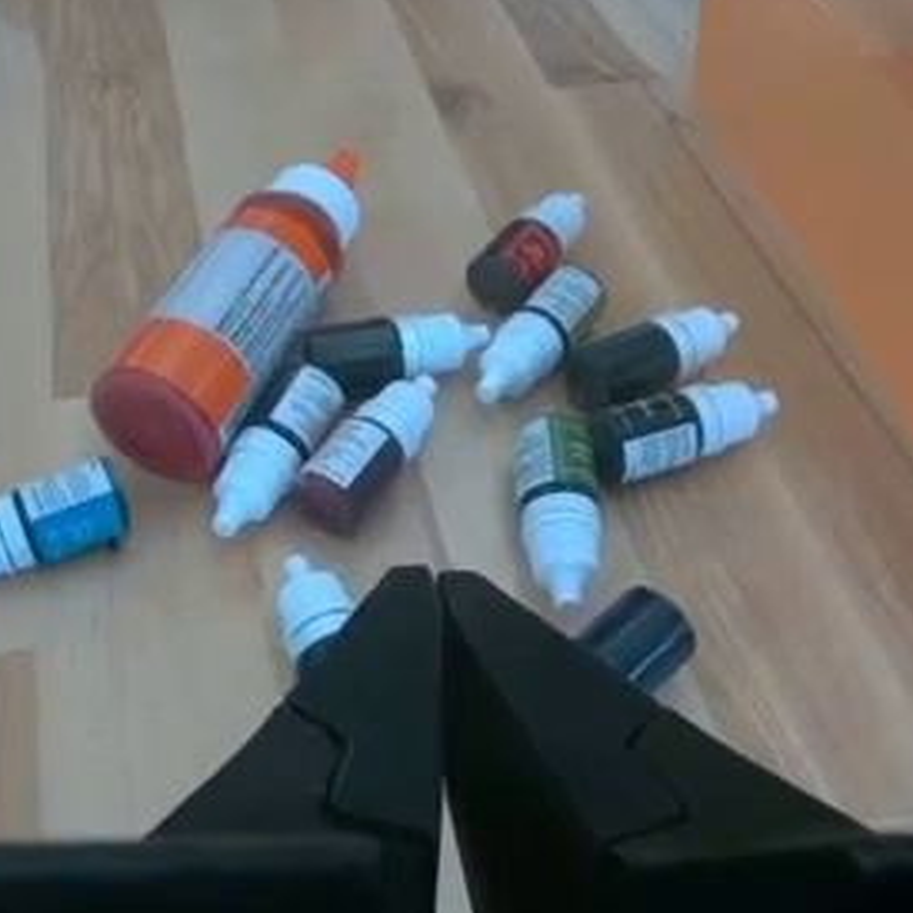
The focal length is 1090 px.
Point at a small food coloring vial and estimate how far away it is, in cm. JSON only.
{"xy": [54, 518], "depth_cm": 24.3}
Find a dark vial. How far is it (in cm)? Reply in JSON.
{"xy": [648, 354], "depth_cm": 27.5}
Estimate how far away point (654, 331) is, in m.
0.279
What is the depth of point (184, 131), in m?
0.369
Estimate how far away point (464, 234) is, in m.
0.331
